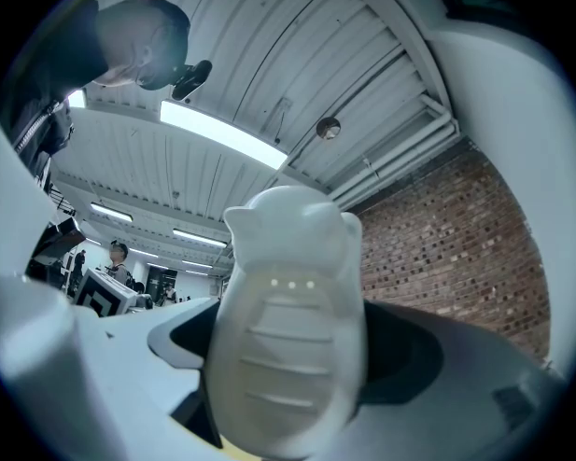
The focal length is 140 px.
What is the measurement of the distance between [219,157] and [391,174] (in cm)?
191.2

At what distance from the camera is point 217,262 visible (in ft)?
14.408

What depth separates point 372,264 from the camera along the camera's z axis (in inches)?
53.70

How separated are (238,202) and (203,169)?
2.480ft

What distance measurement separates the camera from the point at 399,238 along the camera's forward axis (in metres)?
1.190

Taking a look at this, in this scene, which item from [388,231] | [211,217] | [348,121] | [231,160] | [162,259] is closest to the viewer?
[348,121]

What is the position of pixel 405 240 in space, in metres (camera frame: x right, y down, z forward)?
(1.149, 0.093, 1.130)

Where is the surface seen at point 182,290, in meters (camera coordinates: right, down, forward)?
(-3.902, 2.213, 4.242)

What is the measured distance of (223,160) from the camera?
1.495 meters

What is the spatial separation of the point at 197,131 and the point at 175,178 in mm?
1179

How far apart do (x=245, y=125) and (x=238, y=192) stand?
1024 millimetres

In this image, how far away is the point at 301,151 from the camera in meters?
1.435

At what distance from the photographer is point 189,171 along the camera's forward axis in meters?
1.563

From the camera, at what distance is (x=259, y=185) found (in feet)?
6.180

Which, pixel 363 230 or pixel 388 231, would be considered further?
pixel 363 230

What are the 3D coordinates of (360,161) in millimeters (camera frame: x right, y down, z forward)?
(886, -841, 1501)

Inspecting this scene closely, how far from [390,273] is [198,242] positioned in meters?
4.350

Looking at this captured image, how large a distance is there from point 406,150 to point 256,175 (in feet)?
5.547

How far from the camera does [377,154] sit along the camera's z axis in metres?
1.375

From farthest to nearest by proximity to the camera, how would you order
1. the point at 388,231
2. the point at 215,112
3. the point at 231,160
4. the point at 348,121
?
the point at 231,160
the point at 388,231
the point at 348,121
the point at 215,112

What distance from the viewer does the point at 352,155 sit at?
1.432 m

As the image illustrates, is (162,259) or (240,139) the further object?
(162,259)

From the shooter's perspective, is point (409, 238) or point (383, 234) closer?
point (409, 238)
